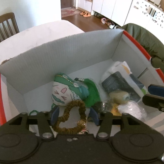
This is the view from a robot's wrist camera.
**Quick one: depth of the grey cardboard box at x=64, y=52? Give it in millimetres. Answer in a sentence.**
The z-distance from the camera to the grey cardboard box at x=64, y=52 is 172mm.

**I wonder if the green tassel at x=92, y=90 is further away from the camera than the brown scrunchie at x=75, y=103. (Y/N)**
Y

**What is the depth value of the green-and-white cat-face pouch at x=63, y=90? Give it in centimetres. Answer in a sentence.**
Measured from the camera, the green-and-white cat-face pouch at x=63, y=90 is 17.2cm away.

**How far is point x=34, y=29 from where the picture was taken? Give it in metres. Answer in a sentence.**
In this image, the depth of point x=34, y=29 is roughly 0.330m.

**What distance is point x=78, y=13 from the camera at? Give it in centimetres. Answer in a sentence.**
The distance from the camera to point x=78, y=13 is 202.2cm.

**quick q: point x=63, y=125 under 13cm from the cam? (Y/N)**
N

